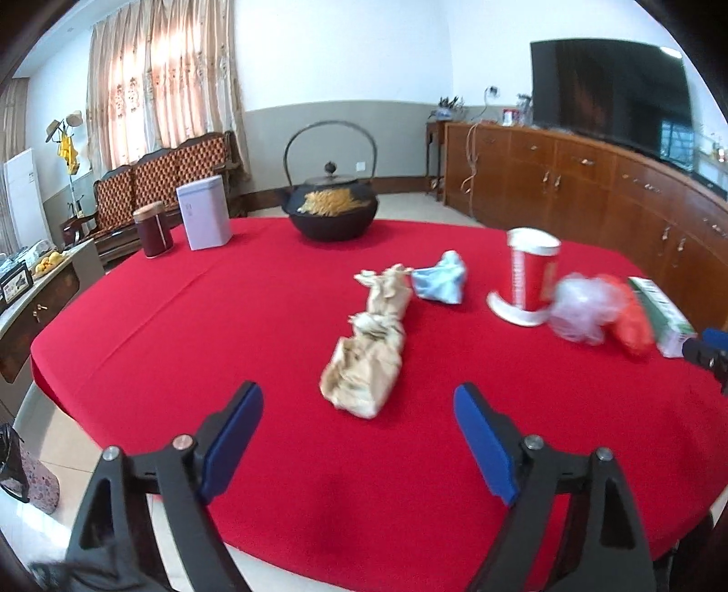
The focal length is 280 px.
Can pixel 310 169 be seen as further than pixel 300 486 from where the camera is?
Yes

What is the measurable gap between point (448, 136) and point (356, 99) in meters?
0.894

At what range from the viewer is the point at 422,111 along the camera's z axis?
2.097m

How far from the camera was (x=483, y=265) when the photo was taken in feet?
1.109

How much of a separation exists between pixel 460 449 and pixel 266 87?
8.886 ft

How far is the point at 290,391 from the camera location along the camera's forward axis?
0.627 feet

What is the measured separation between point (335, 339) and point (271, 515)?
151mm

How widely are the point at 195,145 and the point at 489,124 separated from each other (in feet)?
7.491

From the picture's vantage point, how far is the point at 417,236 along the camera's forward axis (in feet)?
1.406

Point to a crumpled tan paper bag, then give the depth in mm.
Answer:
[371,355], 177 mm

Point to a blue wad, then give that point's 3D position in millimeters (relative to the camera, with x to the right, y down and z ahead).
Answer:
(441, 278), at (82, -32, 260)

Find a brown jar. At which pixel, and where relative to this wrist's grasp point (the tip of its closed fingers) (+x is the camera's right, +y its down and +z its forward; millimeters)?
(152, 230), offset (-399, -193, 288)

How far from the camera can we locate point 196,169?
184.9 centimetres

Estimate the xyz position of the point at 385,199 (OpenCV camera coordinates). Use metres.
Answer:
(0.256, -1.017, 2.384)

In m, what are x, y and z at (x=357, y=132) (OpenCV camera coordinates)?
(0.003, -1.622, 2.153)

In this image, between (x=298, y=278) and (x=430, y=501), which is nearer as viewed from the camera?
(x=430, y=501)

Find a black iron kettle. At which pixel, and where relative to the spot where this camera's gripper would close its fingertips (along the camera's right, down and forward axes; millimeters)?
(332,209), offset (-34, -176, 238)

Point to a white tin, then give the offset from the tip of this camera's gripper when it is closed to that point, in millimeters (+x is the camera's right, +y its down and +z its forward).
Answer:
(202, 218), offset (-271, -197, 285)

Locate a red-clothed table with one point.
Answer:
(182, 318)

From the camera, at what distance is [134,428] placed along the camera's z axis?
153 millimetres

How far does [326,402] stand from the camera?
0.183m

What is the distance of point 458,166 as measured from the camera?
1.828 meters

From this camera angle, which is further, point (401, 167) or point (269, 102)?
point (401, 167)
